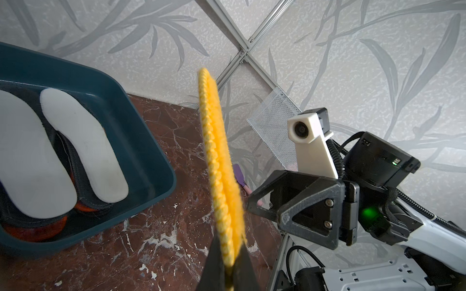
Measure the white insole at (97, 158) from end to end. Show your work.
Actual span ≈ 23.6 cm
Edges: (52, 88), (123, 198)
Span in the image = √((123 - 52)² + (198 - 88)²) = 131 px
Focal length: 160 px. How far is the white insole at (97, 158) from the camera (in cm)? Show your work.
Depth = focal length × actual span / span in the image = 160 × 23.6 / 131 = 28.8 cm
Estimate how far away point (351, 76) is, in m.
0.625
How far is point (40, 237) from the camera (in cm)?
21.2
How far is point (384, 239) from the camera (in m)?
0.222
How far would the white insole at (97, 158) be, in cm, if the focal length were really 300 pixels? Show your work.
Depth = focal length × actual span / span in the image = 300 × 23.6 / 131 = 54.0 cm
